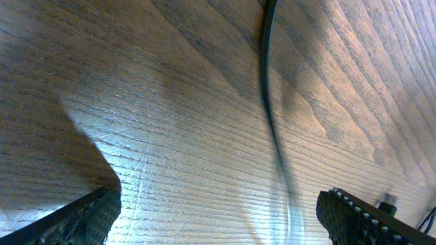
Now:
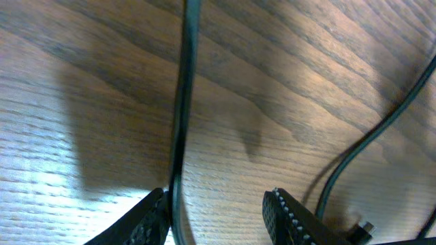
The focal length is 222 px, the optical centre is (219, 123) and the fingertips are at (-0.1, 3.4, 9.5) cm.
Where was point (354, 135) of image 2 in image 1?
[361, 138]
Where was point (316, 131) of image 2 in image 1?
[340, 132]
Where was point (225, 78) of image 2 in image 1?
[299, 84]
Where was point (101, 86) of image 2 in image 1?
[219, 79]
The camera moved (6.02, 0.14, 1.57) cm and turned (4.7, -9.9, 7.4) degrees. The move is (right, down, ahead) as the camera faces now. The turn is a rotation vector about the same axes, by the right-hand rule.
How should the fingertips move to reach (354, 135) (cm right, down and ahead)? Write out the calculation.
Same point in image 1: (361, 138)
Lens distortion: small
Corrected for the turn = (361, 138) rotated by (-4.7, 9.9, -7.4) degrees = (426, 136)
Shift in x = 426 - 354 = 72 px
Pixels from centre = 426 - 219 = 207 px
Depth = (focal length · move right - pixels from centre · move ahead) / shift = (222 · 6.02 - 207 · 1.57) / 72 = (1336.44 - 324.99) / 72 = 1011.45 / 72 = 14.0 cm
Right of the camera = (x - centre x) · depth / focal length = (354 - 219) · 14.0 / 222 = 8.5 cm
Down from the camera = (y - centre y) · depth / focal length = (135 - 123) · 14.0 / 222 = 0.8 cm
Offset = (right, down, depth) - fingertips = (8.5, 0.8, 14.0) - (-0.1, 3.4, 9.5) = (8.6, -2.6, 4.5) cm
Between the fingers? no
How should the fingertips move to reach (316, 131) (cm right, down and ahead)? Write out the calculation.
Same point in image 1: (340, 132)
Lens distortion: small
Corrected for the turn = (340, 132) rotated by (-4.7, 9.9, -7.4) degrees = (398, 132)
Shift in x = 398 - 316 = 82 px
Pixels from centre = 398 - 219 = 179 px
Depth = (focal length · move right - pixels from centre · move ahead) / shift = (222 · 6.02 - 179 · 1.57) / 82 = (1336.44 - 281.03) / 82 = 1055.41 / 82 = 12.9 cm
Right of the camera = (x - centre x) · depth / focal length = (316 - 219) · 12.9 / 222 = 5.6 cm
Down from the camera = (y - centre y) · depth / focal length = (131 - 123) · 12.9 / 222 = 0.5 cm
Offset = (right, down, depth) - fingertips = (5.6, 0.5, 12.9) - (-0.1, 3.4, 9.5) = (5.7, -2.9, 3.4) cm
Between the fingers? no
